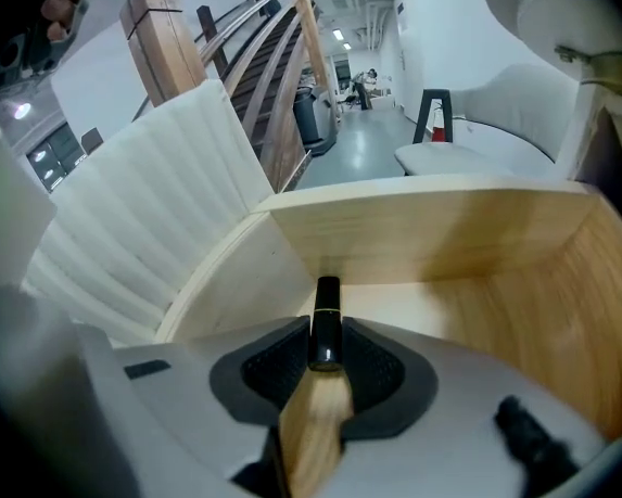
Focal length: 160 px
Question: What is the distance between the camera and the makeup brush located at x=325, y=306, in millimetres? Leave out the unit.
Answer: 126

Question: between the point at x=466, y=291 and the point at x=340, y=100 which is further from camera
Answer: point at x=340, y=100

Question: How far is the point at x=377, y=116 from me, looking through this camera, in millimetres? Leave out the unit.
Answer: 2328

